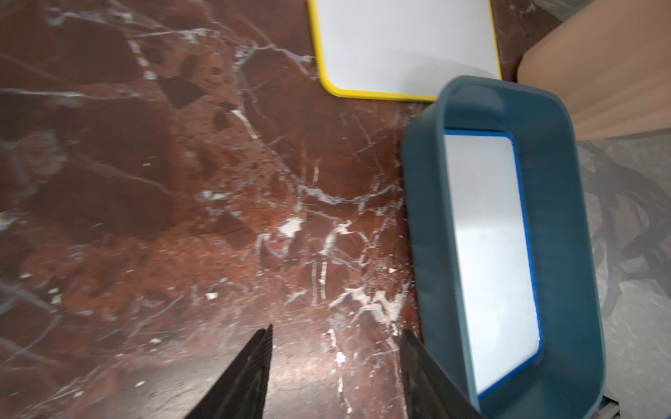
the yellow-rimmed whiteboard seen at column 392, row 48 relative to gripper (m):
right: 0.068, up: 0.119, forward: 0.255
